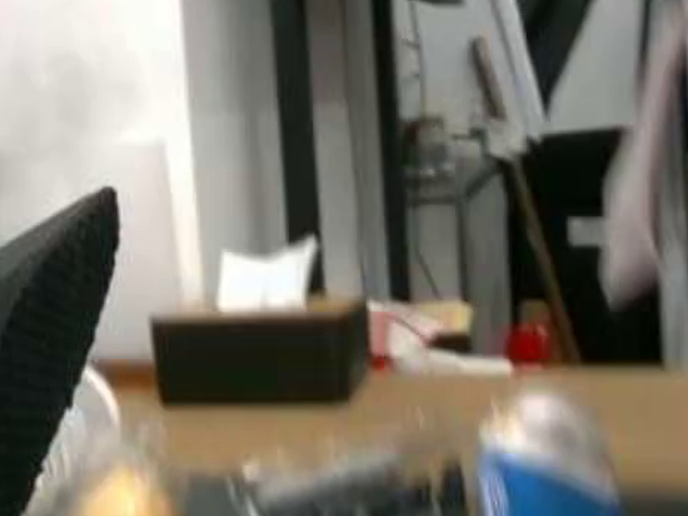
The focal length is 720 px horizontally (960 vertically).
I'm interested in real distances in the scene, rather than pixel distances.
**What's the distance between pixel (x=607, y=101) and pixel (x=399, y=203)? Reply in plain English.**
Around 1.39 m, point to point.

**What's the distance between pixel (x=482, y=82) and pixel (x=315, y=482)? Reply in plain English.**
Around 2.27 m, point to point.

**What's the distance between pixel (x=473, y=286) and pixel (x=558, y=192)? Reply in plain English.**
Around 0.87 m, point to point.

